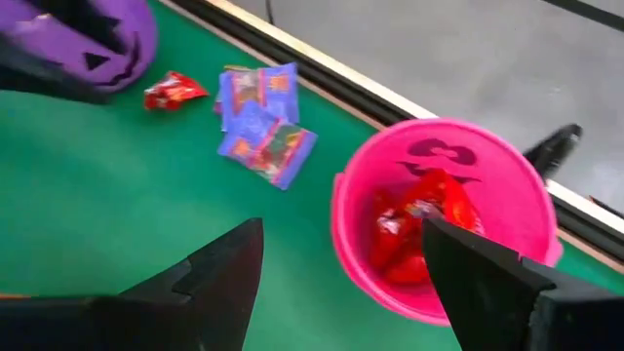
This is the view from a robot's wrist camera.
measured depth of the surface at (x=313, y=41) = 1451 mm
range to the surface at (x=36, y=224) = 376 mm
Distance (the surface at (x=220, y=219), the surface at (x=246, y=55)) = 218 mm
